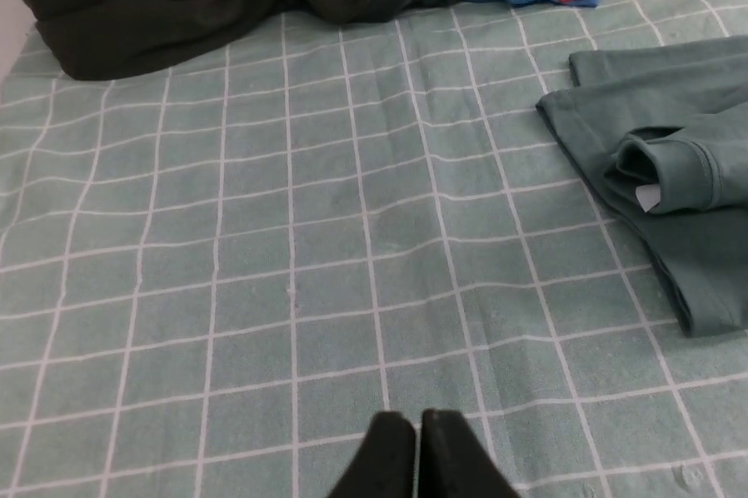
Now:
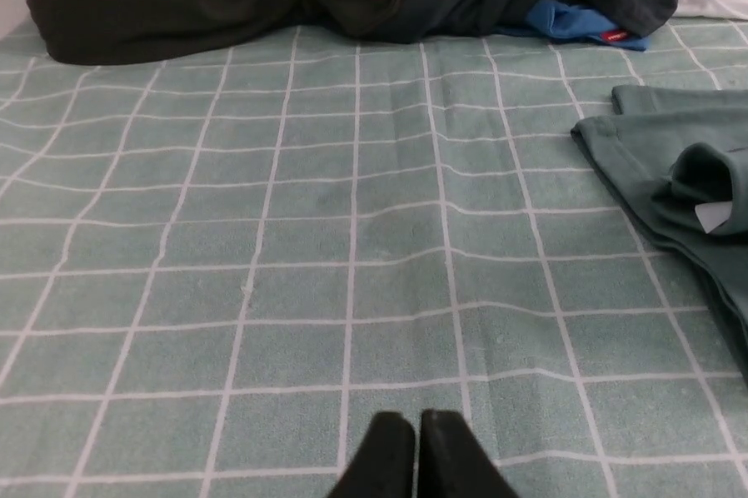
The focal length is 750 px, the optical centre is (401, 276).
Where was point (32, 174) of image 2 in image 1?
[90, 203]
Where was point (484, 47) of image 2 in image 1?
[453, 19]
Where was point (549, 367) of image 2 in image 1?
[533, 332]
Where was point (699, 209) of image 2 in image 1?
[638, 191]
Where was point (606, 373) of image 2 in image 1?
[576, 331]
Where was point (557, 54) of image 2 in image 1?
[518, 21]
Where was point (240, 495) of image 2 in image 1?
[321, 459]
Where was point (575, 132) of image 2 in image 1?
[540, 107]
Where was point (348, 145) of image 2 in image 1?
[348, 142]
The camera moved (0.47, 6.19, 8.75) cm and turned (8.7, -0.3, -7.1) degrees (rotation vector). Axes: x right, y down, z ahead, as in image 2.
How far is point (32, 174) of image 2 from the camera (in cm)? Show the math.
Match in image 1: (90, 203)
Lens distortion: small
Without the rotation = (90, 203) rotated by (-8.7, 0.3, 7.1) degrees = (101, 280)
Disparity in y = 280 - 174 = 106 px
Pixels from centre = 280 - 276 = 4 px
Depth = (focal length · move down - pixels from centre · move ahead) / disparity = (750 · 6.19 - 4 · 8.75) / 106 = (4642.5 - 35) / 106 = 4607.5 / 106 = 43.5 cm
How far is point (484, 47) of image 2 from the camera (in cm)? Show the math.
Match in image 1: (453, 19)
Lens distortion: small
Without the rotation = (453, 19) rotated by (-8.7, 0.3, 7.1) degrees = (478, 149)
Disparity in y = 149 - 47 = 102 px
Pixels from centre = 149 - 276 = -127 px
Depth = (focal length · move down - pixels from centre · move ahead) / disparity = (750 · 6.19 - (-127) · 8.75) / 102 = (4642.5 - (-1111.25)) / 102 = 5753.75 / 102 = 56.4 cm
